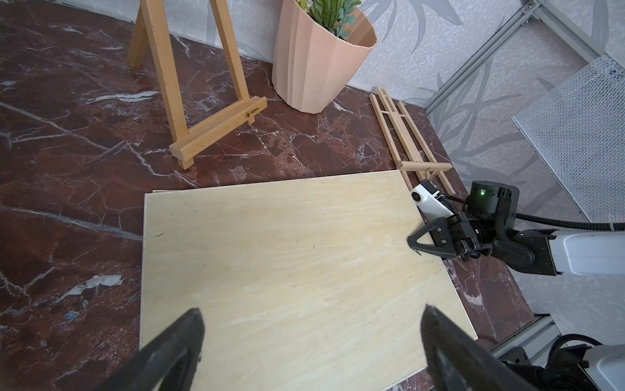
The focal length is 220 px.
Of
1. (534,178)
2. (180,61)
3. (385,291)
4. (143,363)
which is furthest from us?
(534,178)

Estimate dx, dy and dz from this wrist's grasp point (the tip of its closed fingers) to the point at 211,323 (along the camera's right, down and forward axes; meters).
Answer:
(-0.120, 0.095, 0.168)

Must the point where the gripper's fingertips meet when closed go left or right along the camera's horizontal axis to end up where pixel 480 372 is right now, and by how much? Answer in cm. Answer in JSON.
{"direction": "right", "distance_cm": 4.8}

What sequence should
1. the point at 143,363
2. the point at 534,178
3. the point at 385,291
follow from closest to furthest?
the point at 143,363
the point at 385,291
the point at 534,178

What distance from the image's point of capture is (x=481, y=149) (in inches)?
29.50

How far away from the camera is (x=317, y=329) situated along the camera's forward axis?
0.297 m

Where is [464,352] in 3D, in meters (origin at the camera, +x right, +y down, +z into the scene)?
(0.048, 0.046, 0.068)

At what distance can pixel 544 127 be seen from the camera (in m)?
0.549

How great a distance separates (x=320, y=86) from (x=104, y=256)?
0.439m

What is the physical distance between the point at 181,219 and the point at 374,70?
69.4 cm

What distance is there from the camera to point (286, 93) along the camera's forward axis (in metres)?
0.496

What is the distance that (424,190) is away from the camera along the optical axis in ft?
1.432

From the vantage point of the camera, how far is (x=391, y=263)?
374 mm

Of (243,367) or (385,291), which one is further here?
(385,291)

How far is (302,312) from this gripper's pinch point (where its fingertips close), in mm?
230

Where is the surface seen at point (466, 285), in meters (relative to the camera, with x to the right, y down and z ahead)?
(0.369, 0.201, 0.517)

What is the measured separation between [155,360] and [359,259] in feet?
1.052

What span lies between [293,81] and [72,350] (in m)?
0.488

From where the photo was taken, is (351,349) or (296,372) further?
(351,349)

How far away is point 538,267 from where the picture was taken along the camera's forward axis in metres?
0.348

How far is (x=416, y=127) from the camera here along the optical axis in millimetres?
770

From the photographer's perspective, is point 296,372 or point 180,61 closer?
point 296,372

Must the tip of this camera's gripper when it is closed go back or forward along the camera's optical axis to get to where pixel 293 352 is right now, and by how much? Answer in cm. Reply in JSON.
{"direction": "forward", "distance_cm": 18.1}

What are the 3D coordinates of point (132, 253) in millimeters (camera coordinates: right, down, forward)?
(-224, 69, 274)

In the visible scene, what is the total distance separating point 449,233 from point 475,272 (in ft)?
0.872

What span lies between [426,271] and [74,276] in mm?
495

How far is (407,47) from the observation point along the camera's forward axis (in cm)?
67.0
